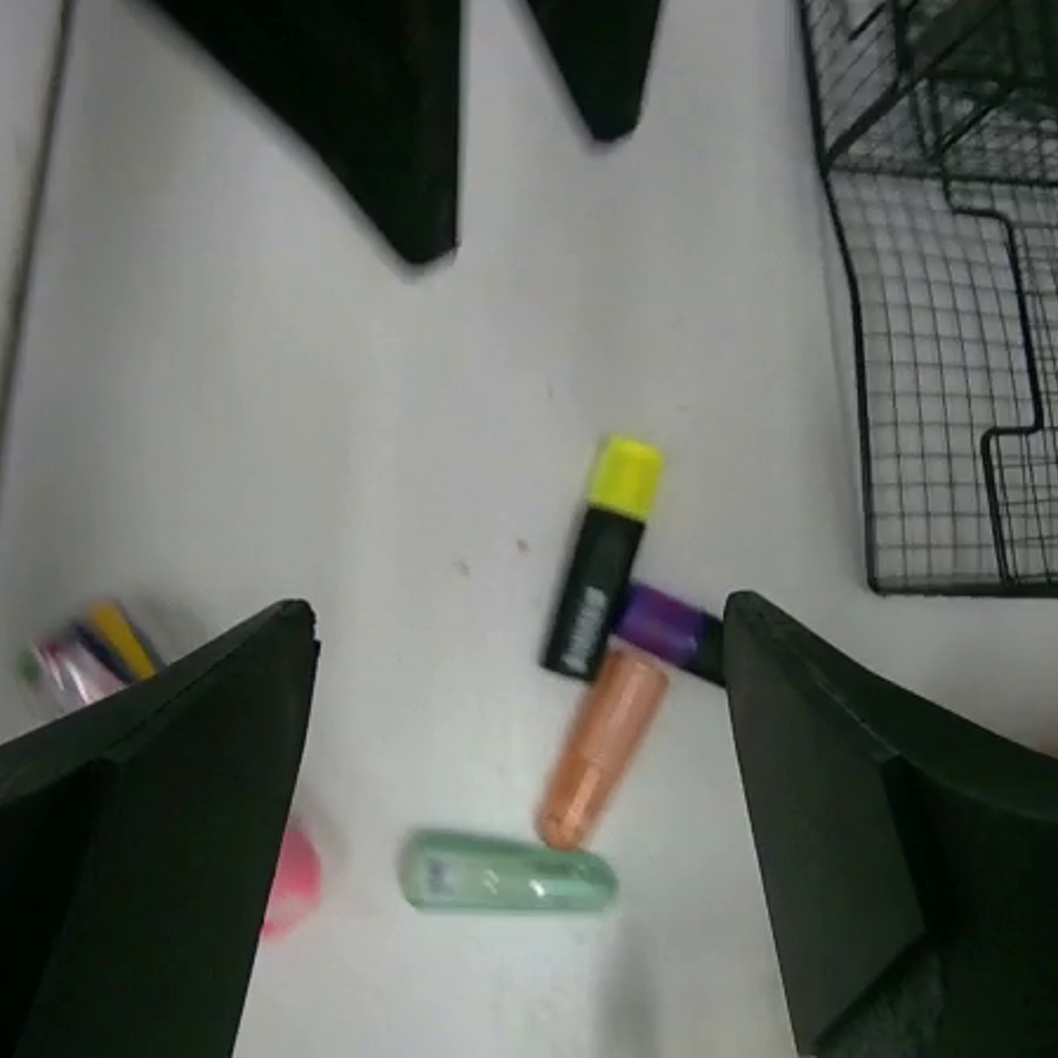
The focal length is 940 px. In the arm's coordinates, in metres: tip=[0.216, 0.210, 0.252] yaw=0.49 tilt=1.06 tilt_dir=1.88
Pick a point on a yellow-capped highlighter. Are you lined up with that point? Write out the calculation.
Yellow-capped highlighter: pixel (623, 491)
Where the gripper would land, going straight down: (367, 640)
Error right in the picture ≈ 0.103 m
Error up in the picture ≈ 0.061 m
Picture right, in the arm's axes = (cos(yaw), sin(yaw)) = (cos(0.49), sin(0.49)) = (0.882, 0.471)
Picture up, in the arm's axes = (-sin(yaw), cos(yaw)) = (-0.471, 0.882)
Move = error right × picture right + error up × picture up = 0.103 × (0.882, 0.471) + 0.061 × (-0.471, 0.882) = (0.062, 0.102) m
Goal = tip + move = (0.216, 0.210) + (0.062, 0.102) = (0.278, 0.312) m
Length of the move = √(0.062² + 0.102²) = 0.119 m
Lined up (within 0.02 m)? 0.119 ≥ 0.02, so no
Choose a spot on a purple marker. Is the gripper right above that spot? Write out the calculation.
Purple marker: pixel (658, 623)
Where the gripper would land, going straight down: (367, 640)
Error right in the picture ≈ 0.117 m
Error up in the picture ≈ 0.005 m
Picture right, in the arm's axes = (cos(yaw), sin(yaw)) = (cos(0.49), sin(0.49)) = (0.882, 0.471)
Picture up, in the arm's axes = (-sin(yaw), cos(yaw)) = (-0.471, 0.882)
Move = error right × picture right + error up × picture up = 0.117 × (0.882, 0.471) + 0.005 × (-0.471, 0.882) = (0.101, 0.060) m
Goal = tip + move = (0.216, 0.210) + (0.101, 0.060) = (0.317, 0.270) m
Length of the move = √(0.101² + 0.060²) = 0.117 m
Lined up (within 0.02 m)? 0.117 ≥ 0.02, so no
